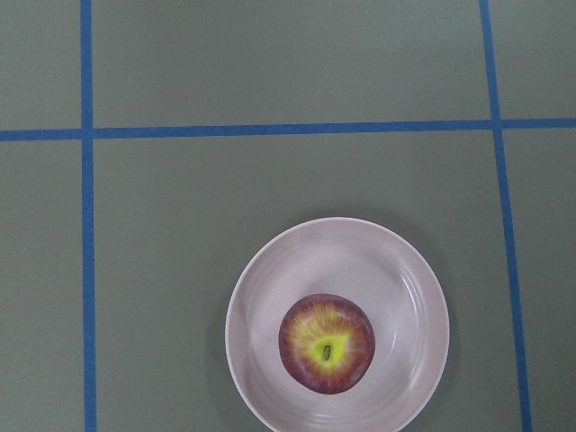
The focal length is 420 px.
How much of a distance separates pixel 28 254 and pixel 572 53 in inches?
23.10

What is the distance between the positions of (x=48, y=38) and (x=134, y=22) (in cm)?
8.2

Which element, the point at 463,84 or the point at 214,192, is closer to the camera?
the point at 214,192

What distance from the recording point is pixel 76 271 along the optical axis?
1.244 ft

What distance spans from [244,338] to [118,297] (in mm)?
121

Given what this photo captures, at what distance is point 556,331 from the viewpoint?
0.42m

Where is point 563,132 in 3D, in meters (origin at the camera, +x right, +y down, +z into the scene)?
(0.291, -0.090, 0.439)

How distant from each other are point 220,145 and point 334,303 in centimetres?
18.6

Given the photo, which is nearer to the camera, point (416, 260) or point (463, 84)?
point (416, 260)

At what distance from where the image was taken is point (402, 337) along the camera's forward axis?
1.304 feet

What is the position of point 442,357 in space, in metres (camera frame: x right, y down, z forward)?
(0.141, 0.128, 0.382)

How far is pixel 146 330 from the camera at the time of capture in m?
0.38

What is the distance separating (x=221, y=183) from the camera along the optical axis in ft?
1.31

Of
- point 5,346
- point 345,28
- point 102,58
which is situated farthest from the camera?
point 345,28

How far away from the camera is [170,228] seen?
39.1cm

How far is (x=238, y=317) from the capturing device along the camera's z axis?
372 mm

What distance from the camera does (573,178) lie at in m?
0.43

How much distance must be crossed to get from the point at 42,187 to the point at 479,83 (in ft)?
1.45

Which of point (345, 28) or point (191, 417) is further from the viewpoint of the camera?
point (345, 28)

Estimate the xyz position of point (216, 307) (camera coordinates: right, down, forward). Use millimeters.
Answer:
(-66, 83, 388)

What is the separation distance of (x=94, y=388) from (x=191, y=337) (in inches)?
3.73

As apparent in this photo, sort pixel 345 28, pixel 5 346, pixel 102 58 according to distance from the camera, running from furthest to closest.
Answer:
pixel 345 28 > pixel 102 58 > pixel 5 346

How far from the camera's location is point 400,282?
398 mm
